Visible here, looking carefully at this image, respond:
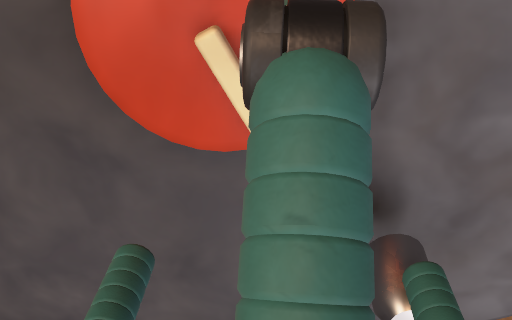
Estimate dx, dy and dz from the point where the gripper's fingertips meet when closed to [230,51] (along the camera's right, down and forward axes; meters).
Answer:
(-0.016, -0.046, 0.003)

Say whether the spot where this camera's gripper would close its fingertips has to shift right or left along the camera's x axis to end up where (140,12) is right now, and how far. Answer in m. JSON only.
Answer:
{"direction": "left", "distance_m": 0.044}

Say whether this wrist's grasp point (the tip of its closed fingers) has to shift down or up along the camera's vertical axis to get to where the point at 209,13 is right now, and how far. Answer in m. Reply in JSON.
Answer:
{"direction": "up", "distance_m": 0.057}

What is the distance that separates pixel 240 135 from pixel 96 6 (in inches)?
2.47

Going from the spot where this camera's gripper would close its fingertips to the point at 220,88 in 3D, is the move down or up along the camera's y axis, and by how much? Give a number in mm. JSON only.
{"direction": "up", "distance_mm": 37}

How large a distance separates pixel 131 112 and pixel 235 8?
0.055 meters

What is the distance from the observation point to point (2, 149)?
192 millimetres

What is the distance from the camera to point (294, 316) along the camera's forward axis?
0.037m

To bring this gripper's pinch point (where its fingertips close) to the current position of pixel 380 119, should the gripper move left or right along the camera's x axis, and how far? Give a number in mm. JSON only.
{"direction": "right", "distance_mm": 42}

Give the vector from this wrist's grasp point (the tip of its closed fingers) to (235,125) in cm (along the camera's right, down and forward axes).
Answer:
(-1.5, -2.5, 2.2)

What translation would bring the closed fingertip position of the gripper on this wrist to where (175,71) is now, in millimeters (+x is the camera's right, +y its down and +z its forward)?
(-35, -42, 12)

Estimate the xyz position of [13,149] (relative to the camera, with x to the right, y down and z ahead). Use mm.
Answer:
(-110, -5, 192)

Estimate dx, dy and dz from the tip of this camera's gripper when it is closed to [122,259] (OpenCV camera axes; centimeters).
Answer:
(-5.1, 2.0, 0.7)

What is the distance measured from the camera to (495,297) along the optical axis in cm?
22.7

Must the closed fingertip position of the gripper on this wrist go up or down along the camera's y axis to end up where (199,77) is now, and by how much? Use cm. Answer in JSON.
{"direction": "up", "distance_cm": 4.0}

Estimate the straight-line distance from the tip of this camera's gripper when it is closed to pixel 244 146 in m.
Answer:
0.037

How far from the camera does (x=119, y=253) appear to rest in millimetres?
140

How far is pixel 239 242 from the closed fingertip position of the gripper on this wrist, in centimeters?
9.2

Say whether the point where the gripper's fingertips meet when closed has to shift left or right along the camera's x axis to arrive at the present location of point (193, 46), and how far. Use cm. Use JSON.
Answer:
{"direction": "left", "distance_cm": 2.8}

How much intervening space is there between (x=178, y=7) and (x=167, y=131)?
0.046m
